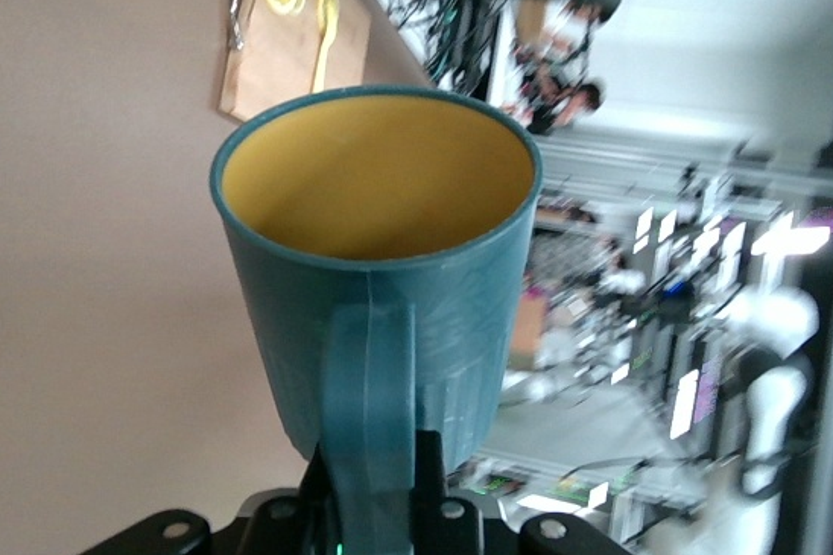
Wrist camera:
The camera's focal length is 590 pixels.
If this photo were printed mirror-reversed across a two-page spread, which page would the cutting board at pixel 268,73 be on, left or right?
right

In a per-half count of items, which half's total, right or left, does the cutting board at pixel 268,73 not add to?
right

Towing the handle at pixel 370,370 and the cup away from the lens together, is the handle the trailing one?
yes

